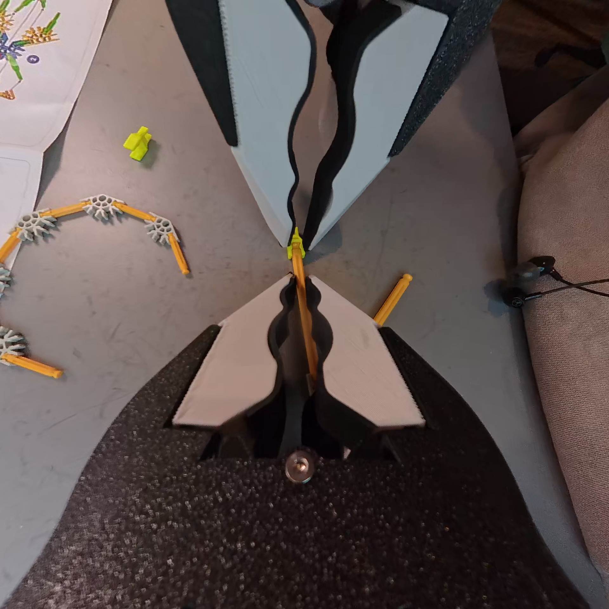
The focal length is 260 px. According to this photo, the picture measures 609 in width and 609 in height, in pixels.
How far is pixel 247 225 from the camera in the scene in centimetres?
16.0

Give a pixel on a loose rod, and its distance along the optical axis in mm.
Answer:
(392, 298), 156 mm

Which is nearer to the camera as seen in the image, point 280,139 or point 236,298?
point 280,139

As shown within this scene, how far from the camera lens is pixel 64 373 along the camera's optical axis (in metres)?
0.126

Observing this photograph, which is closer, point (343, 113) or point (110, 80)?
point (343, 113)

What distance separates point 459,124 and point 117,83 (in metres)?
0.254

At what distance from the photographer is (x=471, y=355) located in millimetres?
159

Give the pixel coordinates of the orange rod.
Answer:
(304, 316)

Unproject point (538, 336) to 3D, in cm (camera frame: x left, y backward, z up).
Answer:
(-14.6, -15.9, -2.0)

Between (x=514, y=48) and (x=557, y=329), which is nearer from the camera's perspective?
(x=557, y=329)

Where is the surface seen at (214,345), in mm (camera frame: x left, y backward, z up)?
(31, -88, -14)

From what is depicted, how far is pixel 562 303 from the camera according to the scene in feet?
0.497

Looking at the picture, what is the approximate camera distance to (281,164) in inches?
4.04

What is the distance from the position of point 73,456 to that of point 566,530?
0.257m

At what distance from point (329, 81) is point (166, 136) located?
131 millimetres

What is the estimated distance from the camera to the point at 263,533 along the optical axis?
0.043 m

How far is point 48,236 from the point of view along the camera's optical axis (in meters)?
0.141

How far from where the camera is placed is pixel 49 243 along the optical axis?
0.460 feet

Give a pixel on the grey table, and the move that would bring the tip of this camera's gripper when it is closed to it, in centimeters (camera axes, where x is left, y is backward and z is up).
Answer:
(428, 204), offset (-8.9, -3.1, 5.8)
